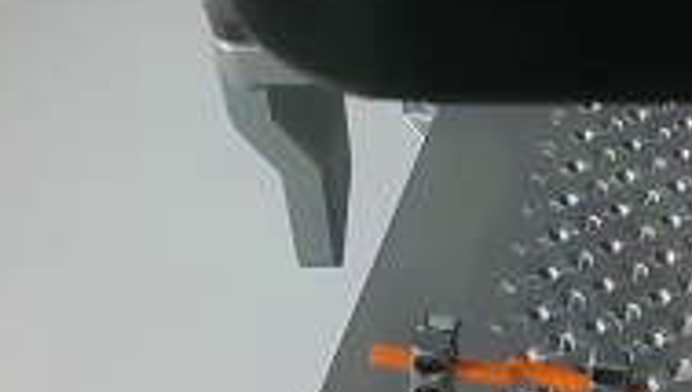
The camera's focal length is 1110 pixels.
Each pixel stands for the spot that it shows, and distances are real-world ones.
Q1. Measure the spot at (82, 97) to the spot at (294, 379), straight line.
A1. 0.59 m

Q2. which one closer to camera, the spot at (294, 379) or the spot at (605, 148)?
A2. The spot at (605, 148)

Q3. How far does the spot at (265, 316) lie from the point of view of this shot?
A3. 1.26 m

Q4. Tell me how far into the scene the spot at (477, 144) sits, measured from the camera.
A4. 0.45 m

